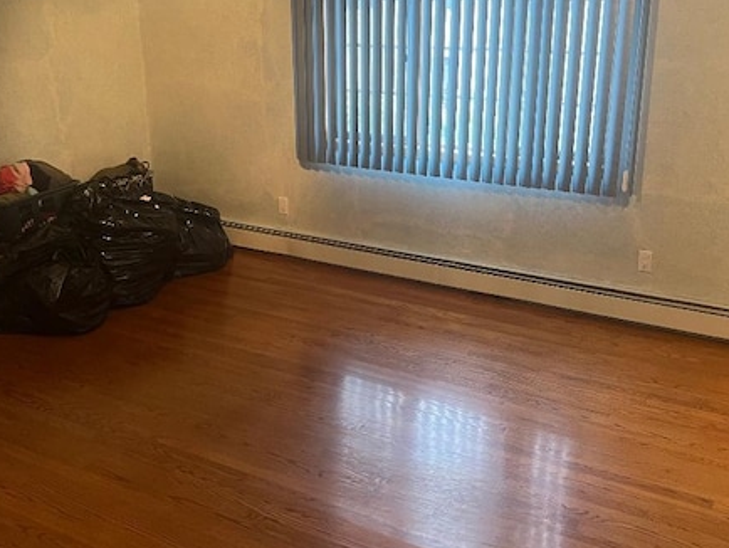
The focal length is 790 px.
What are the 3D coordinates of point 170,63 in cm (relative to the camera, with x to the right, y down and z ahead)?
(-123, -134, 499)

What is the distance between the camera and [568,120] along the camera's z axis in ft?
12.4

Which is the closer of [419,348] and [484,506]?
[484,506]

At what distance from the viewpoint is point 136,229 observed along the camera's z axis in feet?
13.8

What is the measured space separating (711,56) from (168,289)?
3021mm

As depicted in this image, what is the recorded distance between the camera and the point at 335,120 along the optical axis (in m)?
4.50

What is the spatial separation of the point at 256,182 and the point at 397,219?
101cm

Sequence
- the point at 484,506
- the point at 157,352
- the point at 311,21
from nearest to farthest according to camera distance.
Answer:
the point at 484,506, the point at 157,352, the point at 311,21

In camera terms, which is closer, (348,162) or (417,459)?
(417,459)

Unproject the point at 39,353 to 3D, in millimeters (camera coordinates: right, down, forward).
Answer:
(-1495, 365, 3685)

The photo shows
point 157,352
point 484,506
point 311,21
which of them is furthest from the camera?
point 311,21

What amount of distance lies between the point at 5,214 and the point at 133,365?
3.86 feet

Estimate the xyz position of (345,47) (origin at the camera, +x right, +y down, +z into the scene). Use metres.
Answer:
(-0.11, -1.26, 4.34)

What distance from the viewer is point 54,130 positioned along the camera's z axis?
181 inches

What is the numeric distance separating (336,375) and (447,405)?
0.53 m

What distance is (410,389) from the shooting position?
11.0 ft

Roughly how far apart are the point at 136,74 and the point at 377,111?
1.74 m

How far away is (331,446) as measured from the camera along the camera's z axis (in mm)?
2935

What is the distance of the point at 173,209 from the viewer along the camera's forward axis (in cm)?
469

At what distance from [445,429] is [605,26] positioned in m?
1.98

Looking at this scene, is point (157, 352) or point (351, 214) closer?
point (157, 352)

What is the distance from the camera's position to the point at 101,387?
133 inches

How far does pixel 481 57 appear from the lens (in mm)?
3916
